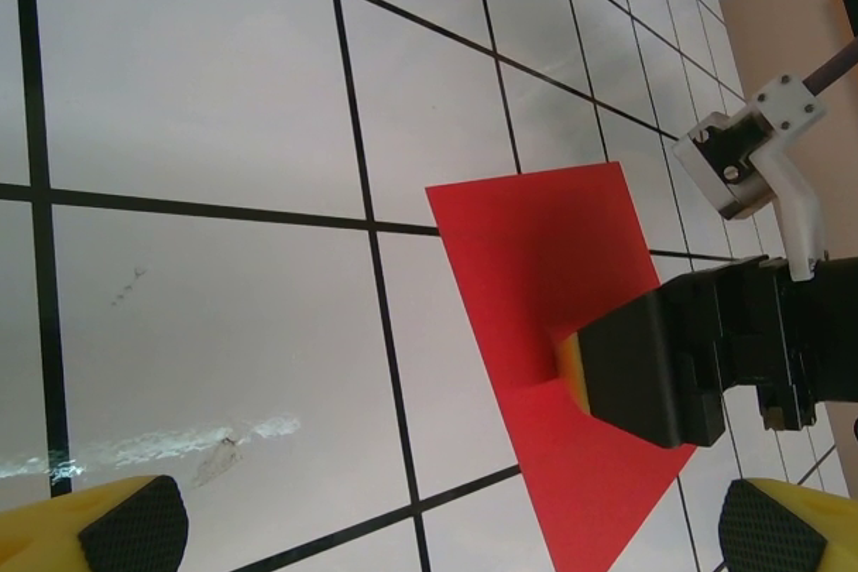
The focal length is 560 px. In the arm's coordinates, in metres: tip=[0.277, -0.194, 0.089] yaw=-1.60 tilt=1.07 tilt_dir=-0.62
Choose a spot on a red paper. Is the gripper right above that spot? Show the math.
Red paper: pixel (546, 246)
Going straight down, the gripper lands at: (235, 503)
Gap right in the image: about 0.145 m
Gap up in the image: about 0.122 m
Image right, in the arm's axes = (cos(yaw), sin(yaw)) = (cos(-1.60), sin(-1.60)) = (-0.029, -1.000)
Image up, in the arm's axes = (-sin(yaw), cos(yaw)) = (1.000, -0.029)
Move = gap right * image right + gap up * image up = 0.145 * (-0.029, -1.000) + 0.122 * (1.000, -0.029) = (0.118, -0.149) m
New position = tip + move = (0.277, -0.194) + (0.118, -0.149) = (0.395, -0.343) m
Length of the move = sqrt(0.118^2 + (-0.149)^2) = 0.190 m
Lined up (within 0.02 m)? 0.190 >= 0.02, so no
